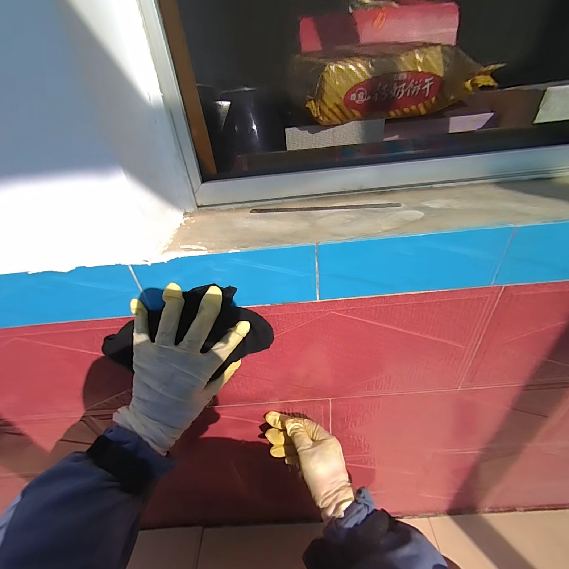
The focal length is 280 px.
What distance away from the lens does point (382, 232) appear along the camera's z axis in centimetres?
28.8

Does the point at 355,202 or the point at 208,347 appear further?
the point at 355,202

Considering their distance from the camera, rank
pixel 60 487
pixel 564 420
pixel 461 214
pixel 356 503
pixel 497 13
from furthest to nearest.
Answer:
pixel 497 13, pixel 564 420, pixel 356 503, pixel 461 214, pixel 60 487

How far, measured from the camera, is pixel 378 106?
48.1 cm

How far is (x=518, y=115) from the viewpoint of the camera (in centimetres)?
51.7

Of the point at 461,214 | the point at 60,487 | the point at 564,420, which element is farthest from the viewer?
the point at 564,420

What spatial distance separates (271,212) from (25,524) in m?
0.358

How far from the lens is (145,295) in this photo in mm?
319

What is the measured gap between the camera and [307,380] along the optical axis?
16.54 inches

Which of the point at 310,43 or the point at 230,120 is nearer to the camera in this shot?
the point at 230,120

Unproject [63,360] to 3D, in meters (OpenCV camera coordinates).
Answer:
(-0.308, 0.106, 0.388)

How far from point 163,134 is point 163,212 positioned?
88 mm

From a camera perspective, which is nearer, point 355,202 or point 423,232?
point 423,232

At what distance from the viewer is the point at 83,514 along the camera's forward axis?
232 millimetres

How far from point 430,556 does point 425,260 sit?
0.316 m

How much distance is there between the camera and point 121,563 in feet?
0.825

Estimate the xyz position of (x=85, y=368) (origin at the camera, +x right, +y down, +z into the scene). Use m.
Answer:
(-0.279, 0.118, 0.390)

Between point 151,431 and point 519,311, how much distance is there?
44.2 cm

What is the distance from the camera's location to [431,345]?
1.218ft

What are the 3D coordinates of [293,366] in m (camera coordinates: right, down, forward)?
(0.012, 0.116, 0.395)

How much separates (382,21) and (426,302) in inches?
27.62

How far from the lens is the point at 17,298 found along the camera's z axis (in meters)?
0.325

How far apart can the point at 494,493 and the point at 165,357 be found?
2.789 feet
